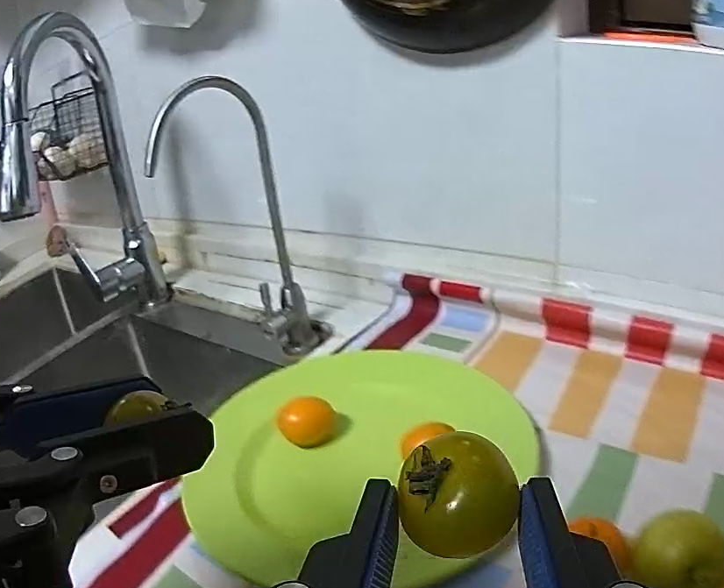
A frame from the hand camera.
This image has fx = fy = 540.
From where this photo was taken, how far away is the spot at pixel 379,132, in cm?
Its depth is about 48.1 cm.

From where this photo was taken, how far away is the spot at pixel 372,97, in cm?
Its depth is about 47.0 cm.

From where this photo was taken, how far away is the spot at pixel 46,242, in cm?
Its depth is about 99.4 cm.

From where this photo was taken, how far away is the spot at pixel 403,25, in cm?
Its depth is about 39.2 cm.

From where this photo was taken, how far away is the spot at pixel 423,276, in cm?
Its depth is about 48.8 cm.

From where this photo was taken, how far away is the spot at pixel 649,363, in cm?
Its depth is about 37.9 cm.

